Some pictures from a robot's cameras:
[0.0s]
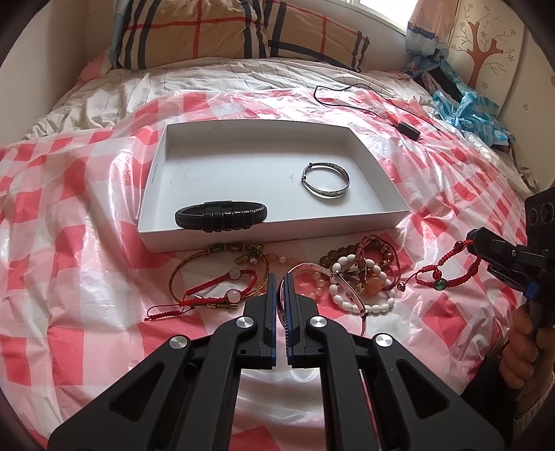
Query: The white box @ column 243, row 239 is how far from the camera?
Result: approximately 188 millimeters
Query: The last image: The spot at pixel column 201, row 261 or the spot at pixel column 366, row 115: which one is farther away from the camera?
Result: the spot at pixel column 366, row 115
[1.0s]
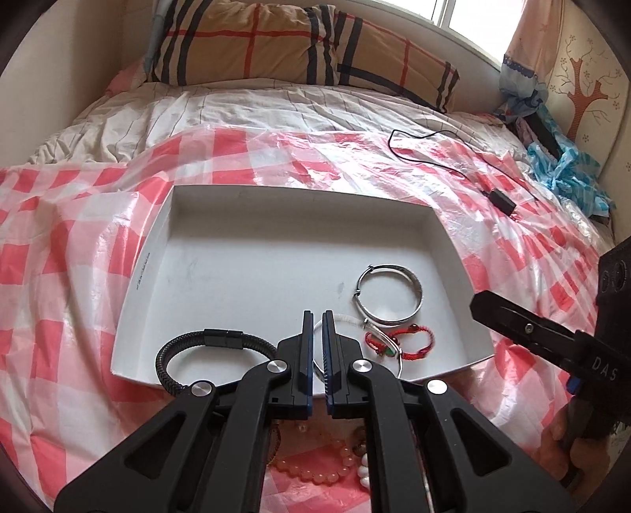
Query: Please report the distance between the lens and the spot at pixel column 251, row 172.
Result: approximately 308 millimeters
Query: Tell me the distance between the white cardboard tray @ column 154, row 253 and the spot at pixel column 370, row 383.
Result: approximately 194 millimeters
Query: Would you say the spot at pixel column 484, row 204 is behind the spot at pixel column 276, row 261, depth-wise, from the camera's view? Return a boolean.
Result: true
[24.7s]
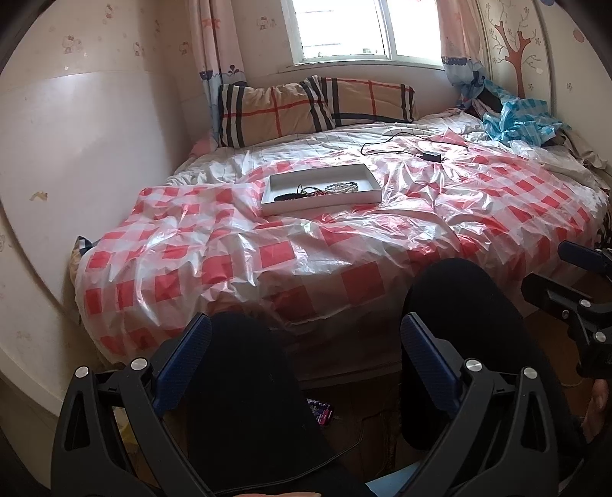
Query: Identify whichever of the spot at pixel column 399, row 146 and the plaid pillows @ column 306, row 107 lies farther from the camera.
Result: the plaid pillows @ column 306, row 107
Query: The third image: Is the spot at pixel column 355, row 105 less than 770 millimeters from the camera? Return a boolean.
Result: false
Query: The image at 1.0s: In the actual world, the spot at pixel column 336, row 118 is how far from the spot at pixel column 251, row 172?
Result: approximately 327 millimeters
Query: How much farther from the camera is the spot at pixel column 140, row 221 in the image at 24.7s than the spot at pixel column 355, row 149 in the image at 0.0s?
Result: 291 millimeters
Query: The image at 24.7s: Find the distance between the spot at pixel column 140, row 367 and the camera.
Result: approximately 61 millimeters
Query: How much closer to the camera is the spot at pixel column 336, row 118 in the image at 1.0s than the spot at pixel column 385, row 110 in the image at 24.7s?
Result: 645 millimeters
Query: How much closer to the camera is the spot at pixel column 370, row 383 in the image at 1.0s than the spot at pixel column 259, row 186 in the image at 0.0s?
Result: 179 millimeters
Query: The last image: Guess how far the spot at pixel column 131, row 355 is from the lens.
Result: approximately 375 millimeters
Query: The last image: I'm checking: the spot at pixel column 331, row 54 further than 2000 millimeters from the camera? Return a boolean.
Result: false
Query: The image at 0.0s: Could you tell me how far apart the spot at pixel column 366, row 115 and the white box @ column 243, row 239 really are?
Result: approximately 507 millimeters
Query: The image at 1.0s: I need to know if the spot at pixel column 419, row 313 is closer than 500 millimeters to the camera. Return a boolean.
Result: true
